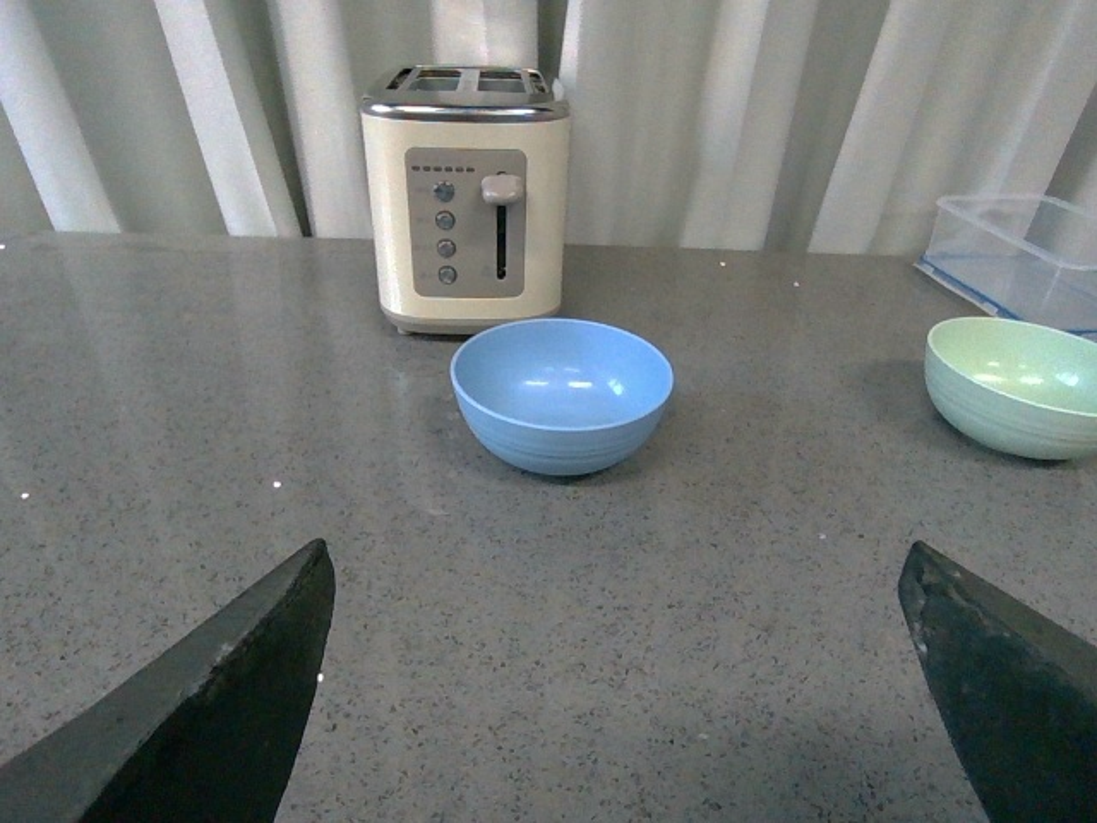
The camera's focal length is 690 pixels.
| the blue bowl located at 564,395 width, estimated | 13 centimetres. |
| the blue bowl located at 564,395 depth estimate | 48 centimetres. |
